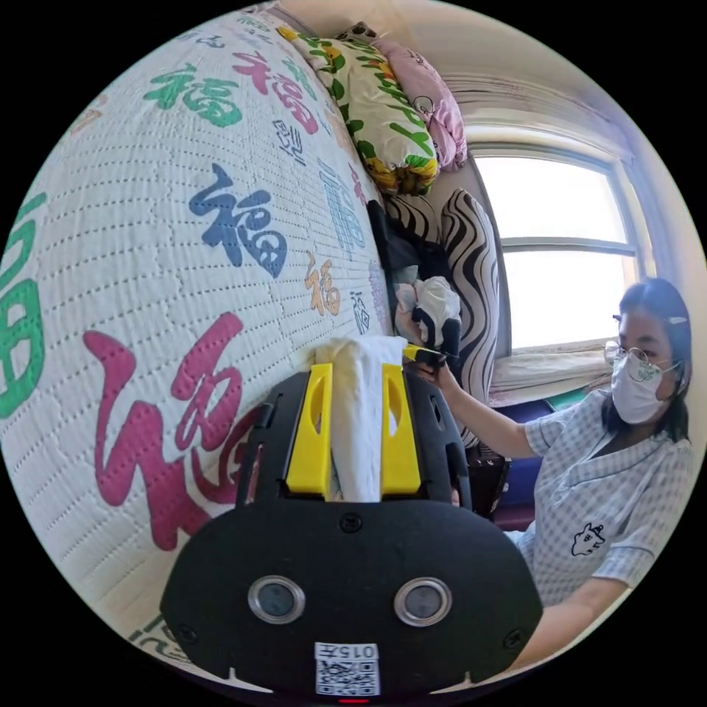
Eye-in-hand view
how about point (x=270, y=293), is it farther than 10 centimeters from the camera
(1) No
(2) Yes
(2)

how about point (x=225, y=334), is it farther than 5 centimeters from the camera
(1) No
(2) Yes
(2)

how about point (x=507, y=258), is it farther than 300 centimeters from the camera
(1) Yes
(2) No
(2)

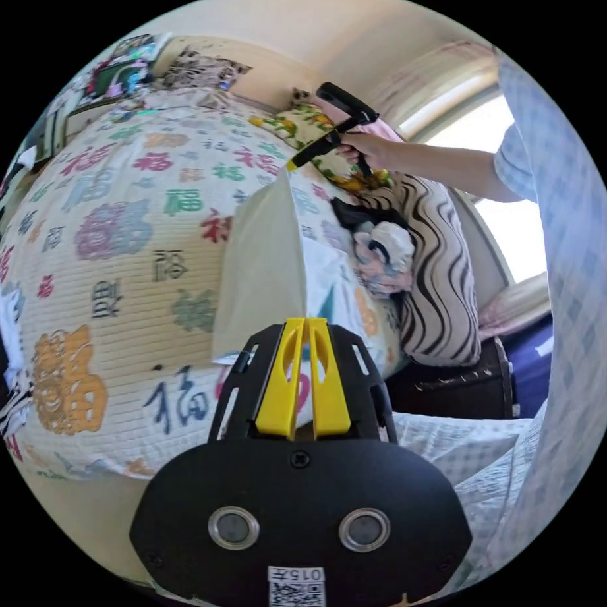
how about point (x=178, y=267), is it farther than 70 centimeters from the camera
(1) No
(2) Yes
(1)

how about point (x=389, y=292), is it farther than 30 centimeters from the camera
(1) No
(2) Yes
(2)

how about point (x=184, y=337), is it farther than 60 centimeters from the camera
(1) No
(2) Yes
(1)

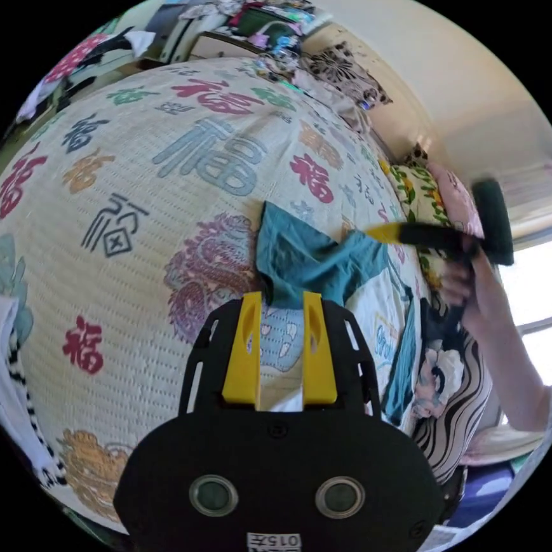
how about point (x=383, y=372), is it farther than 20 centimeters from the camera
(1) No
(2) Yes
(2)

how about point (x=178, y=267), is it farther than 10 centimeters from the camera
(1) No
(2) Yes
(2)

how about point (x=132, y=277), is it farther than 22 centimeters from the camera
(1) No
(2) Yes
(1)

